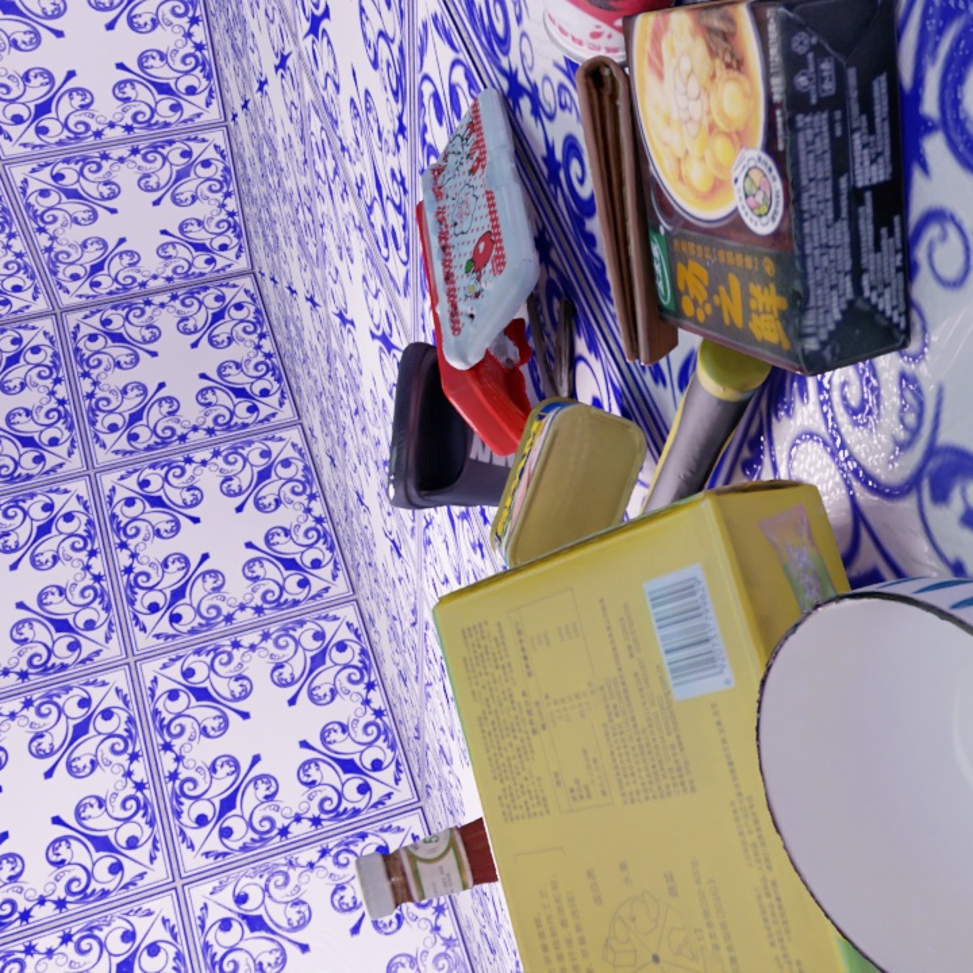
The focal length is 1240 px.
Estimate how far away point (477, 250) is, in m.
0.70
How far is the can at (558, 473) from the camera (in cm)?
66.0
